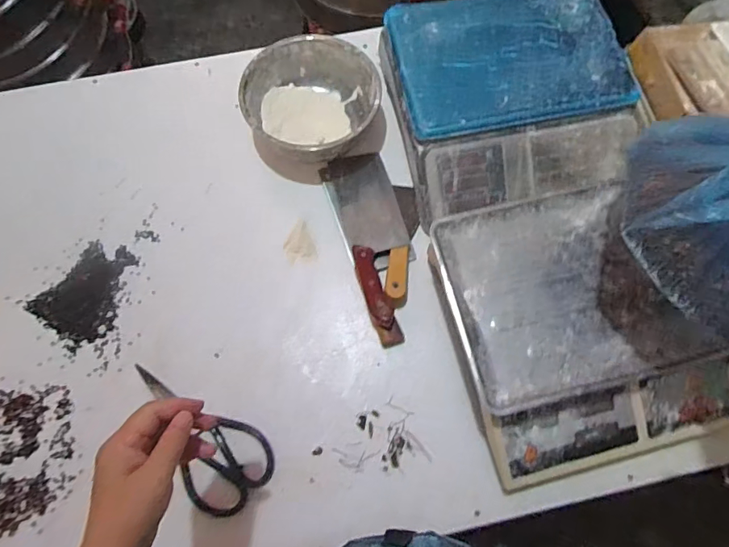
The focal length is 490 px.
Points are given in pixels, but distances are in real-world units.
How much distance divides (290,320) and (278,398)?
108mm

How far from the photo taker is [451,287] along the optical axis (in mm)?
573

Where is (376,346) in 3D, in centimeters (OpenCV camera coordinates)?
(1.8, 10.0, 66.7)

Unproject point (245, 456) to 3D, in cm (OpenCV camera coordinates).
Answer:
(-15.0, 23.2, 62.3)

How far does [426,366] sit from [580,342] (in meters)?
0.197

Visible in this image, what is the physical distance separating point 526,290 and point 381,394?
0.761ft

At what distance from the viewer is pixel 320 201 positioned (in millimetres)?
736

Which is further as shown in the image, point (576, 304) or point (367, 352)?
point (367, 352)

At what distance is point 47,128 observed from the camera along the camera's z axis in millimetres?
842

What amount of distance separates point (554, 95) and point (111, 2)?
1.370 meters

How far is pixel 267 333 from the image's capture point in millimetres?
686

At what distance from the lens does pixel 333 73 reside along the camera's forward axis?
31.70 inches

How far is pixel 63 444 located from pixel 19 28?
1115 mm

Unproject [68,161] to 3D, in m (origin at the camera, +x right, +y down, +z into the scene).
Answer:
(-0.513, -0.193, 0.858)

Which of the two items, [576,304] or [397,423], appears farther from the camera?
[397,423]

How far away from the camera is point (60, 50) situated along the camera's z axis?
1355 mm

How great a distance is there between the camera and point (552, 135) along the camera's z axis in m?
0.678

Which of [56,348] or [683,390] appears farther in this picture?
[56,348]

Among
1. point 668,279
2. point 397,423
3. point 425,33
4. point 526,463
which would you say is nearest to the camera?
point 668,279

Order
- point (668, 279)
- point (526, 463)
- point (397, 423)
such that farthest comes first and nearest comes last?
point (397, 423) → point (526, 463) → point (668, 279)

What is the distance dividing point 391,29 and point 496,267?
1.280ft

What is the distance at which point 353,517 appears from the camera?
1.939 feet

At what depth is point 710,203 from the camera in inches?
15.04
